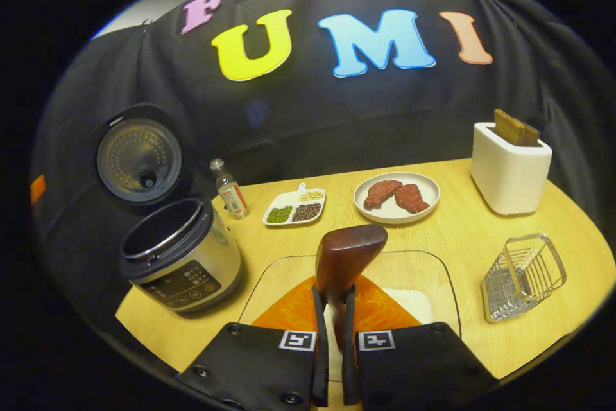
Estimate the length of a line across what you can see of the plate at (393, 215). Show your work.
Actual span ≈ 20.7 cm
Opposite edges: (353, 198), (438, 198)
Apparent span = 438 - 353 = 85 px
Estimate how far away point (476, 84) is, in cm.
57.8
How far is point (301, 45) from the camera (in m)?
0.556
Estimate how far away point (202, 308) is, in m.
0.243
